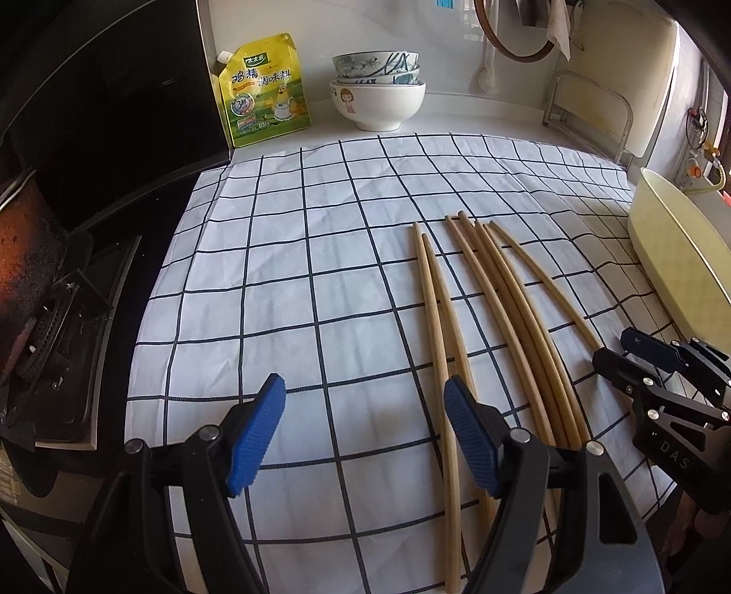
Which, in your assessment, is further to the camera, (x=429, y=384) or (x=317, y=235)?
(x=317, y=235)

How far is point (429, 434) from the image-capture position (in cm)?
12.5

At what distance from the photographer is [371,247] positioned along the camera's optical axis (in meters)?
0.201

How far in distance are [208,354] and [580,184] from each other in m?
0.472

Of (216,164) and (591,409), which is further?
(216,164)

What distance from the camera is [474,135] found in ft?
0.991

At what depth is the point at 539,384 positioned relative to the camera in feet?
0.443

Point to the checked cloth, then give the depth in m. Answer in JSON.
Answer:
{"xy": [283, 256], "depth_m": 0.198}

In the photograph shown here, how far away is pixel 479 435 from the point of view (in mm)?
77

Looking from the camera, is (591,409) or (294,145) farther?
(294,145)

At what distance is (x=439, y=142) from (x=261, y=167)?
217 millimetres

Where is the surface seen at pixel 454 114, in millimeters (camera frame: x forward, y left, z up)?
(424, -172, 368)

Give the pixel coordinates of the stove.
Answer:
(60, 320)

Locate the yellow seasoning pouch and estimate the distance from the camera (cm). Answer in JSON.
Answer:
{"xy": [263, 92], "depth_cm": 31.1}

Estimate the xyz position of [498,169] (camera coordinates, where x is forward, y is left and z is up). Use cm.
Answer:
(27.9, -16.0, 16.5)

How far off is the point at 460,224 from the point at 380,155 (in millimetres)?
139

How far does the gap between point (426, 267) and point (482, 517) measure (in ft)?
0.512

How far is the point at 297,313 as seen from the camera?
169 mm

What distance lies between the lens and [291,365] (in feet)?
0.488

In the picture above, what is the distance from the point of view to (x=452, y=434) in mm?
122
